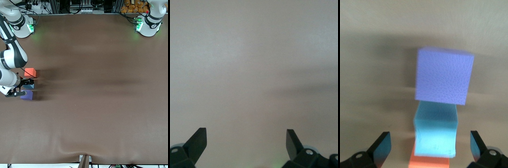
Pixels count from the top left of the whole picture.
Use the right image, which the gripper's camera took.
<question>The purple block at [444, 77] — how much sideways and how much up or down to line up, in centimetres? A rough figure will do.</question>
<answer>right: 2cm; up: 7cm</answer>
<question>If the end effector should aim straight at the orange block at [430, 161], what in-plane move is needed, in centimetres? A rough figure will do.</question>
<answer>left: 0cm; down: 7cm</answer>
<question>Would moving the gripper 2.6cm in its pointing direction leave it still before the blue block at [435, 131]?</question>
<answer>no</answer>
